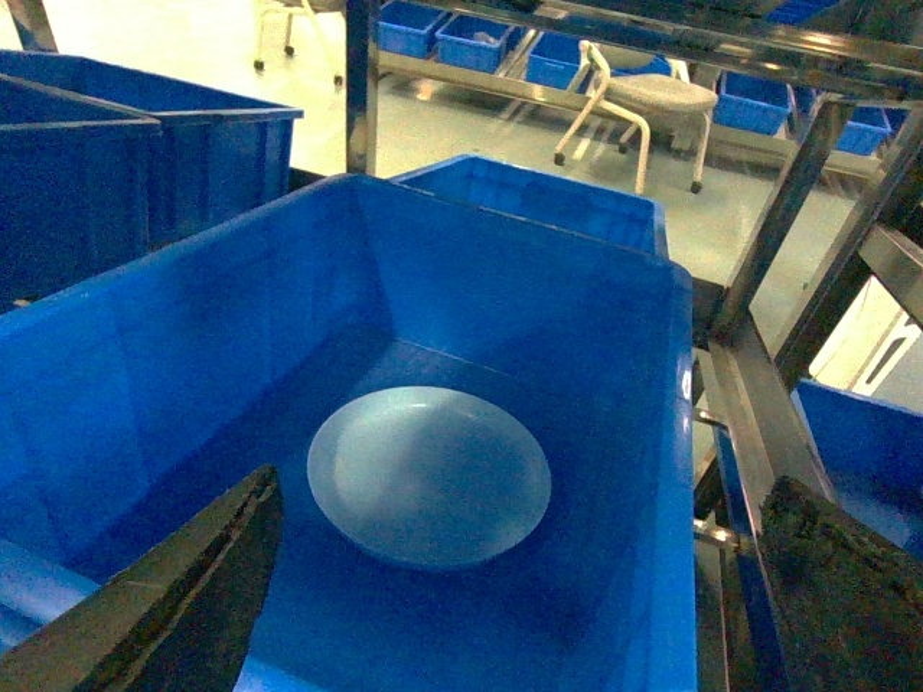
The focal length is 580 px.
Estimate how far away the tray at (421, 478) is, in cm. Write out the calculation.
Actual size ≈ 18.6 cm
Endpoints: (307, 478), (551, 478)
Size in pixels = 551 - 307 = 244 px
Distance from the camera = focal length × actual size / size in pixels = 580 × 18.6 / 244 = 44.2 cm
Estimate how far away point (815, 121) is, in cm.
75.0
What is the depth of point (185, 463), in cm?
42.5
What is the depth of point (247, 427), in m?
0.473
